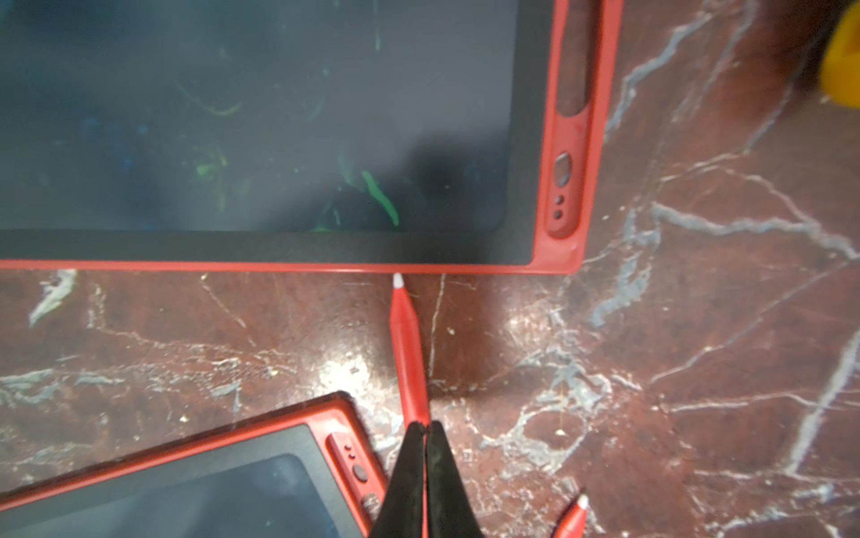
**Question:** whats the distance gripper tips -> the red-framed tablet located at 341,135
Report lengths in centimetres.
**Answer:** 8.8

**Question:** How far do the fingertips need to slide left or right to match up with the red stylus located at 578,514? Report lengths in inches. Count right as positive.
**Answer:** 2.3

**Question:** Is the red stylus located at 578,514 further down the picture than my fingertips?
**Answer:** yes

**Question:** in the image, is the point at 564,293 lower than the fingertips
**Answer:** no

